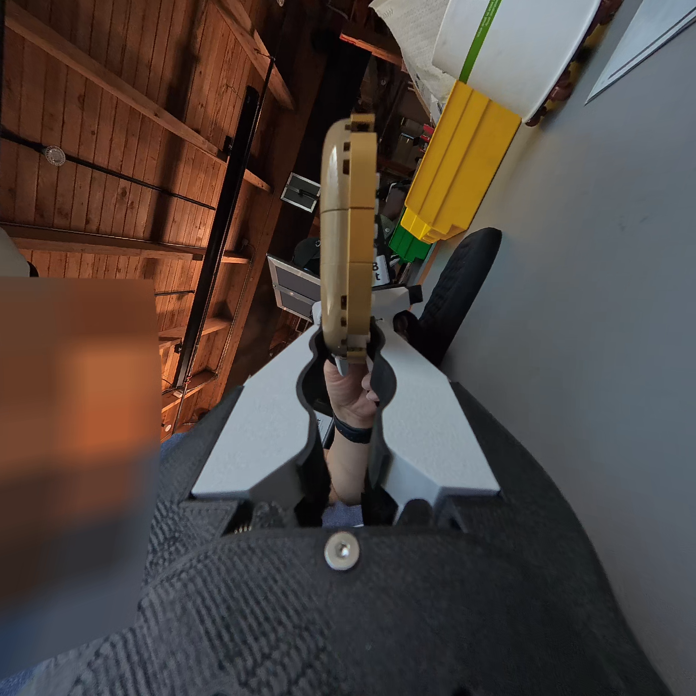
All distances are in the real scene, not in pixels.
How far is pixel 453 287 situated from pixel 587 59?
21.6 cm

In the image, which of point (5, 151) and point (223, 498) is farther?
point (5, 151)

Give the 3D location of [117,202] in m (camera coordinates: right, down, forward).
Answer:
(-2.230, -1.403, 2.822)

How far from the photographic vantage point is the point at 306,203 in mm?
2487

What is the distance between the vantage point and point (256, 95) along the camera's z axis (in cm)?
339.4

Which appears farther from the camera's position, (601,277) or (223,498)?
(601,277)

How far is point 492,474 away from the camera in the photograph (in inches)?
2.63

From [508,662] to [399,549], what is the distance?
0.019 metres

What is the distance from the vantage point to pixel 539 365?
0.138 metres

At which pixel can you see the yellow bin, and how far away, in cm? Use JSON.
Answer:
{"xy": [459, 165], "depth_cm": 40.9}

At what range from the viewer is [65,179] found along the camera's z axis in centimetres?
234.1

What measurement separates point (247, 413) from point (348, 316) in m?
0.047

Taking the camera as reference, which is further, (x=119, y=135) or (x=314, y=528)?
(x=119, y=135)

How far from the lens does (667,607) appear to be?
0.204 ft

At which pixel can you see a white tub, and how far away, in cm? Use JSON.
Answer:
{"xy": [527, 49], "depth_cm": 24.4}

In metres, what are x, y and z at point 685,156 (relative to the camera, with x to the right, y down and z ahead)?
(0.124, -0.070, 0.107)

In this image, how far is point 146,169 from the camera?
2950 millimetres

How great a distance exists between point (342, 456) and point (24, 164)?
3199mm

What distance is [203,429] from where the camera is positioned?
0.078m
